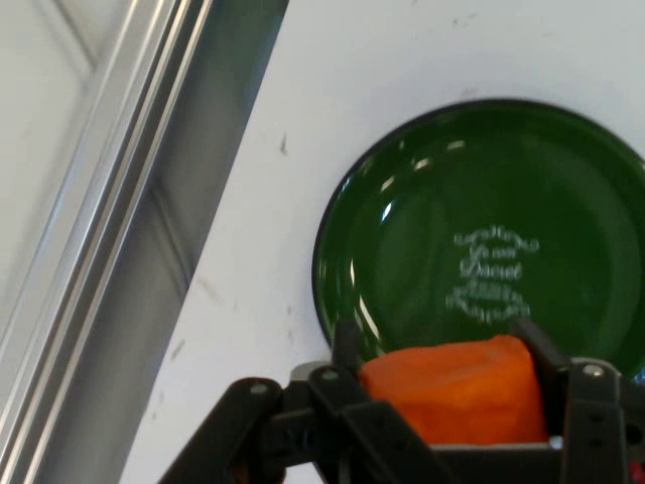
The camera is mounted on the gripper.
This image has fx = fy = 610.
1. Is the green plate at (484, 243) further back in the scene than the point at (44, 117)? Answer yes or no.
No
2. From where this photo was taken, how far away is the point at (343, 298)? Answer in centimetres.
43.1 centimetres
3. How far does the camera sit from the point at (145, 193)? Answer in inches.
23.7 inches
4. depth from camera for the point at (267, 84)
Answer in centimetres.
50.5 centimetres
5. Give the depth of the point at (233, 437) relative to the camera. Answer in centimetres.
11.7 centimetres
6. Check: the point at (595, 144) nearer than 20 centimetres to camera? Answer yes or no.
No
